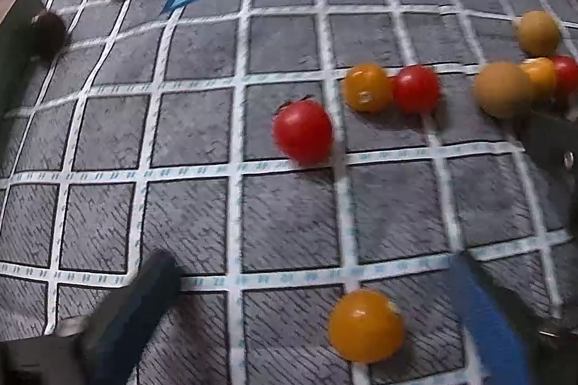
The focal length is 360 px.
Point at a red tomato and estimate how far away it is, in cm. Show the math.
Location: (303, 132)
Endpoints: (295, 102), (310, 164)
Span in the image = sqrt((310 - 295)**2 + (164 - 102)**2) = 64 px
True span ~ 2.3 cm
Distance from the camera = focal length * true span / span in the image = 360 * 2.3 / 64 = 12.9 cm
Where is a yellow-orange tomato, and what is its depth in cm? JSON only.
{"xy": [364, 325], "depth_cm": 9.0}
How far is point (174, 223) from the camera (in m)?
0.122
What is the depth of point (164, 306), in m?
0.096
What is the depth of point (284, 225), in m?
0.122
